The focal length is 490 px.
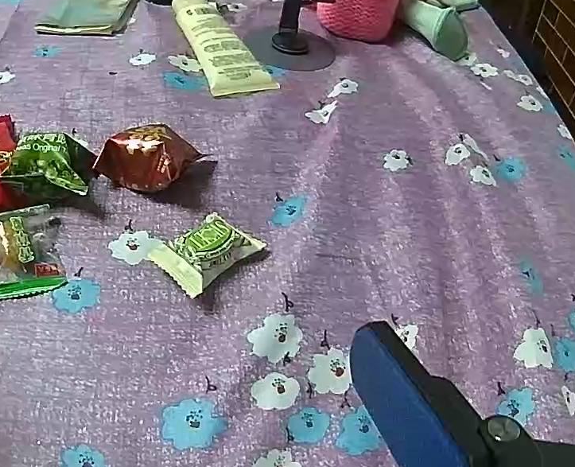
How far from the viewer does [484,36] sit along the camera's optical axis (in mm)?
473

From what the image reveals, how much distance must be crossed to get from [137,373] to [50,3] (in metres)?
0.411

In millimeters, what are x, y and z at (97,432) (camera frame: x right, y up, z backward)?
(-73, -84, -179)

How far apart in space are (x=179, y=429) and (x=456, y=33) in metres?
0.406

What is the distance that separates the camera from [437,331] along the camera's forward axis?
23.6cm

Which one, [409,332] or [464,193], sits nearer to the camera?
[409,332]

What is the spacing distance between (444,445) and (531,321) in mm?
176

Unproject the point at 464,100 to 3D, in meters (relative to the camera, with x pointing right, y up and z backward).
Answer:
(0.154, 0.104, -0.386)

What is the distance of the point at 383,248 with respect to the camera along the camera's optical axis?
0.876 ft

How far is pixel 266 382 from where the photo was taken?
20.7cm

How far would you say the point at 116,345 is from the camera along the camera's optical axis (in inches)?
8.17

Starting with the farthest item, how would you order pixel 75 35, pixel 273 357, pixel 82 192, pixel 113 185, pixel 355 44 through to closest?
pixel 355 44 → pixel 75 35 → pixel 113 185 → pixel 82 192 → pixel 273 357

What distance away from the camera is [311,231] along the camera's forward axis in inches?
10.49

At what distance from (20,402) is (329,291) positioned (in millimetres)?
153

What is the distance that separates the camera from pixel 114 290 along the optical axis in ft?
0.739

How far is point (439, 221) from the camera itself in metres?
0.285

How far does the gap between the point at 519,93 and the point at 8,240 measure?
0.418m

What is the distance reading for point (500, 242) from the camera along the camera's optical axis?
0.262m

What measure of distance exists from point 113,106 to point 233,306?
0.175 metres

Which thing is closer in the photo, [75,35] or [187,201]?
[187,201]

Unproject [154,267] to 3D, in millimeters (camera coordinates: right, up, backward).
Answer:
(-66, -18, -239)

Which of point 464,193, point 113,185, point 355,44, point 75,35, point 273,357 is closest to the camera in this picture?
point 273,357

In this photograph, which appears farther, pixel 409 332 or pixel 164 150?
pixel 164 150
